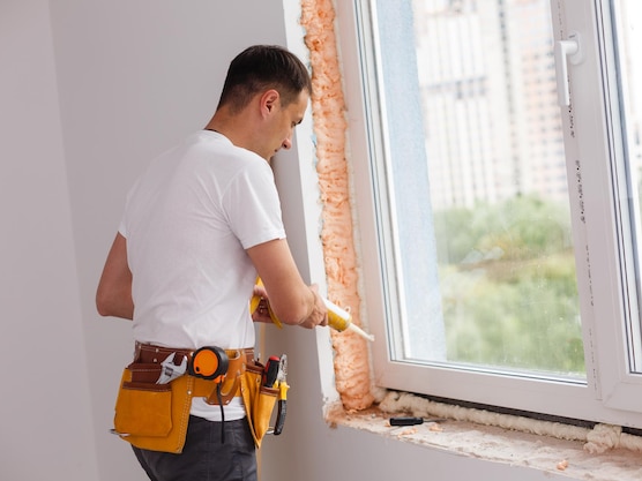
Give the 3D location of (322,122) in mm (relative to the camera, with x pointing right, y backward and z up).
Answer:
(4, -2119, 305)

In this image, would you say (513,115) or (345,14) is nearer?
(513,115)

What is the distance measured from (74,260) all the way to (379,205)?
1486 millimetres

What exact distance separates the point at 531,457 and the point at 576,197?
0.53 meters

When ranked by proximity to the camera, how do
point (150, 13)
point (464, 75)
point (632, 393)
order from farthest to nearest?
point (150, 13) → point (464, 75) → point (632, 393)

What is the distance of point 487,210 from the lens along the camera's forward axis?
187 cm

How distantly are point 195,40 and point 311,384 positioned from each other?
103 cm

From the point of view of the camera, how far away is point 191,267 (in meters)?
1.66

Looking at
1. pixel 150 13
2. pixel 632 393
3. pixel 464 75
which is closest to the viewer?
pixel 632 393

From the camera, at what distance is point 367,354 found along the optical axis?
2.20 meters

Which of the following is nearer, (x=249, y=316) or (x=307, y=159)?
(x=249, y=316)

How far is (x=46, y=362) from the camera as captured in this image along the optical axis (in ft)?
10.2

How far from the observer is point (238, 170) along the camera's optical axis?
5.34ft

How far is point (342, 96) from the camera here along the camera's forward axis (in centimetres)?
217

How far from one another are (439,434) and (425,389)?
0.19 m

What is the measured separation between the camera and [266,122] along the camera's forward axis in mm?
1792

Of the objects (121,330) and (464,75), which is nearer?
(464,75)

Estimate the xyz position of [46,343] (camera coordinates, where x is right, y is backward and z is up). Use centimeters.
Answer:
(-105, -312, -39)

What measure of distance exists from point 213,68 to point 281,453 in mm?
1093

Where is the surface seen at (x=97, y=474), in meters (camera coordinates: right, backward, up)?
(-0.86, -3.15, -0.90)

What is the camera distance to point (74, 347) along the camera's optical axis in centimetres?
313

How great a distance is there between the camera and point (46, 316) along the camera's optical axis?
3115 mm

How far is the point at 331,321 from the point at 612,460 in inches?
27.0
